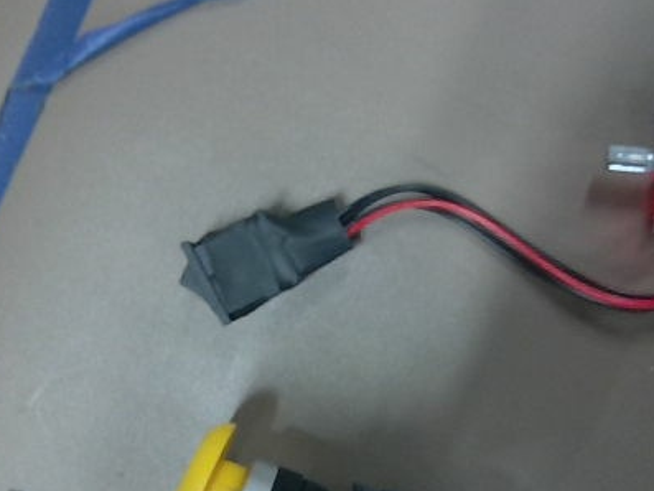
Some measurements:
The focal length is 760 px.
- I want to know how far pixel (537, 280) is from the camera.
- 18.2 cm
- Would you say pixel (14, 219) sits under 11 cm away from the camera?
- No
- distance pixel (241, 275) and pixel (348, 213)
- 3.0 cm
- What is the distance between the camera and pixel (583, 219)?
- 18.1 cm
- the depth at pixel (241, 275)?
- 17.6 cm
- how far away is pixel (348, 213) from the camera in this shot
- 18.5 cm
